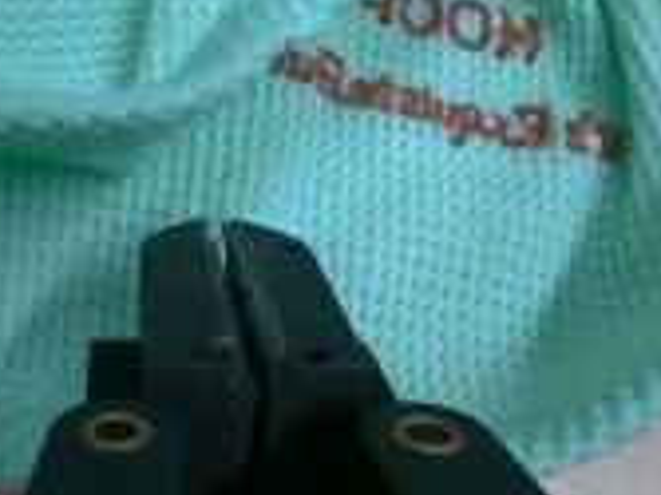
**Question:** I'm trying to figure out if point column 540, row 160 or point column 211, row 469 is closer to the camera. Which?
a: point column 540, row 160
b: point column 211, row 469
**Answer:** b

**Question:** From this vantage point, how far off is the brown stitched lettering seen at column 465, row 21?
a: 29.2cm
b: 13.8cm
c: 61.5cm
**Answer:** b

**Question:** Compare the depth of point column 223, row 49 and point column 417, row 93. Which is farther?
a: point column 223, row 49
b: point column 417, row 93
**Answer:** b

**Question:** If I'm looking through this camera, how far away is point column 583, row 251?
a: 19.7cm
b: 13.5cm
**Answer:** b

